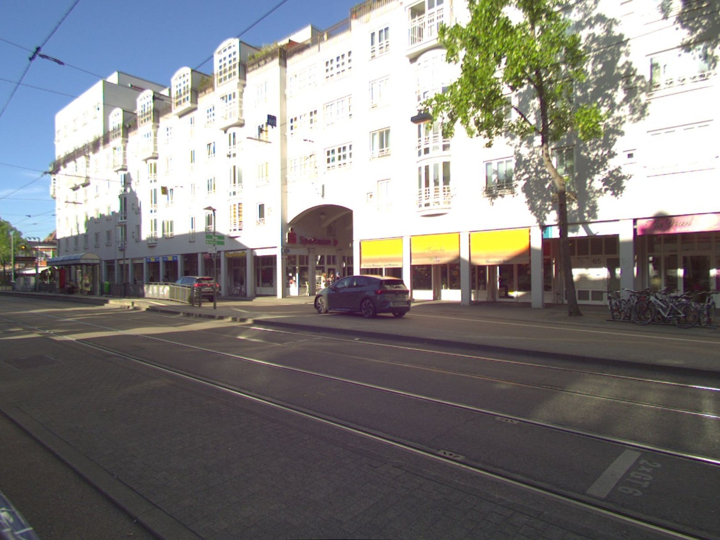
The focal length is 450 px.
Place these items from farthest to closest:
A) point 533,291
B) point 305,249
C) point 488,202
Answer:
point 305,249
point 533,291
point 488,202

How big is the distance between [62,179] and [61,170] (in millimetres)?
1126

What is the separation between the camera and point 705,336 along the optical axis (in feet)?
40.2

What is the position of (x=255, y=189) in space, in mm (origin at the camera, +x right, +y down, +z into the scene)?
(-7395, -5569, 31551)

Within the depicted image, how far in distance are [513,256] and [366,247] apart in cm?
829

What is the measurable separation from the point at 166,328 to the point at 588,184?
54.3 ft

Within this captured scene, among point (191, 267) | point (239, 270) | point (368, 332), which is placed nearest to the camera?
point (368, 332)

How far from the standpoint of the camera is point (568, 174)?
1878 cm

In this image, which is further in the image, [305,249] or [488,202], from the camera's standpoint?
[305,249]

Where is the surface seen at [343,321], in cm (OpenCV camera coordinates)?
(-57, 168, 1513)

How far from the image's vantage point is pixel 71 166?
53.7 m

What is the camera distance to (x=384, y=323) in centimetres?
1426

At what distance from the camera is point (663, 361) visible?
24.3 ft

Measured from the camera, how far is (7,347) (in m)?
9.26

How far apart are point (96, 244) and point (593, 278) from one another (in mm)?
50579

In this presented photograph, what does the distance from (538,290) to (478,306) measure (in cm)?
321

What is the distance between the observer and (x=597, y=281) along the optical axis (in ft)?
68.0

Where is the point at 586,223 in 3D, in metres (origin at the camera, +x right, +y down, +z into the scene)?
(10.26, -2.03, 20.78)

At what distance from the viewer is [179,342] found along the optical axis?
1089 cm

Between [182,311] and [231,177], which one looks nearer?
[182,311]

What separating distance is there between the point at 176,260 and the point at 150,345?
30708 mm

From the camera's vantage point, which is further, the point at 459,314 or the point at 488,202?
the point at 488,202

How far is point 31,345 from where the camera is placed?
9416 mm
